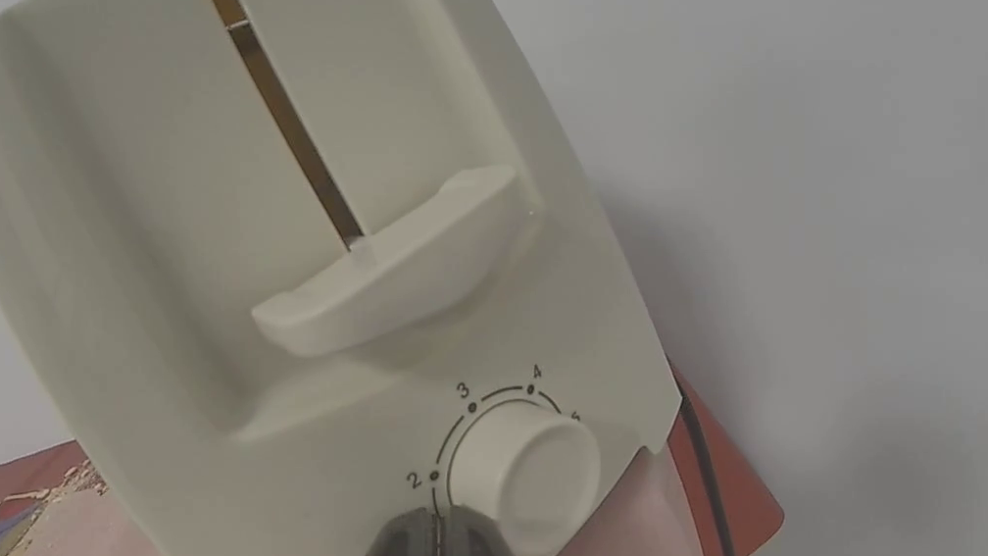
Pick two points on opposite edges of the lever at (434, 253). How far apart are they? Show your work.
Actual span ≈ 5.0 cm
Edges: (286, 351), (527, 192)
Span in pixels = √((527 - 286)² + (351 - 192)²) = 289 px
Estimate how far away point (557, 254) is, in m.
0.112
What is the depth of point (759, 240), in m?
0.264
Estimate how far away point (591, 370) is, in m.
0.116
